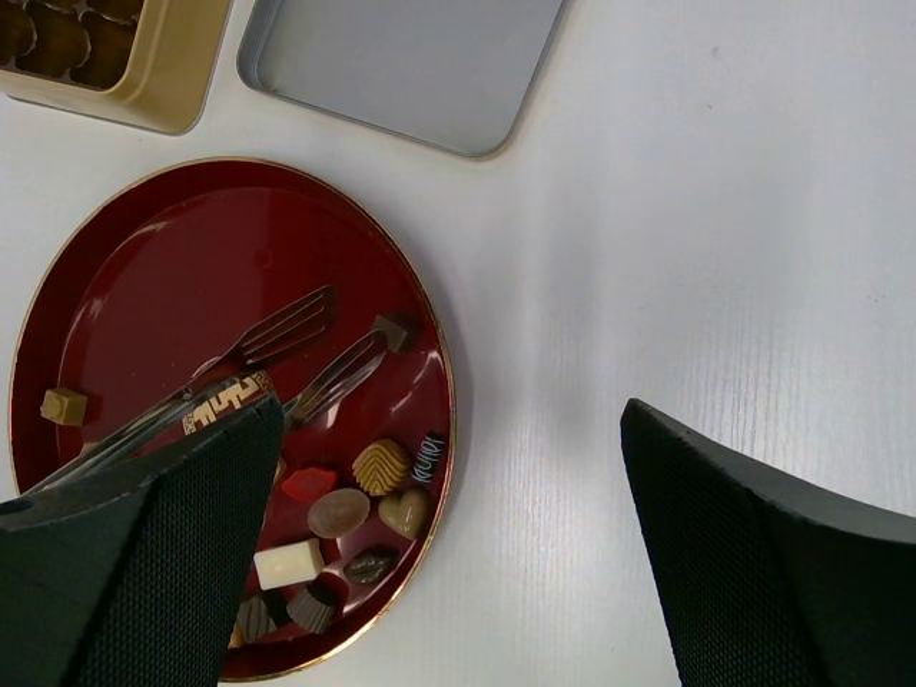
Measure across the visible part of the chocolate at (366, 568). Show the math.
True size ≈ 2.8 cm
Edge pixels: (352, 583), (389, 546)
Apparent size = √((389 − 352)² + (583 − 546)²) = 52 px
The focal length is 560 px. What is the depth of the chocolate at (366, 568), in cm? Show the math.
Depth = focal length × true size ÷ apparent size = 560 × 2.8 ÷ 52 = 30.2 cm
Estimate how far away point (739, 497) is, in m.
0.087
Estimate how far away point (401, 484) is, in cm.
31.0
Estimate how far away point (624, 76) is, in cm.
29.7
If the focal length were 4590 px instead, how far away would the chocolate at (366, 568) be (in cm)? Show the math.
Depth = focal length × true size ÷ apparent size = 4590 × 2.8 ÷ 52 = 247.2 cm
